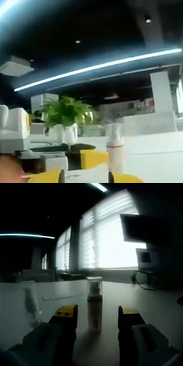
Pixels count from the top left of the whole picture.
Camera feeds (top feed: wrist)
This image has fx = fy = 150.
* **the spot at pixel (x=44, y=42) vs the spot at pixel (x=144, y=166) depth delta (feet):** 9
* **the spot at pixel (x=108, y=105) or the spot at pixel (x=121, y=36) in front:** spot at pixel (x=121, y=36)
* **distance from camera to the potted plant at (x=63, y=112) (feet):** 3
* **the spot at pixel (x=80, y=16) z distance from camera (feet):** 8
* **closer one (the spot at pixel (x=19, y=173), the spot at pixel (x=130, y=163)):** spot at pixel (x=19, y=173)
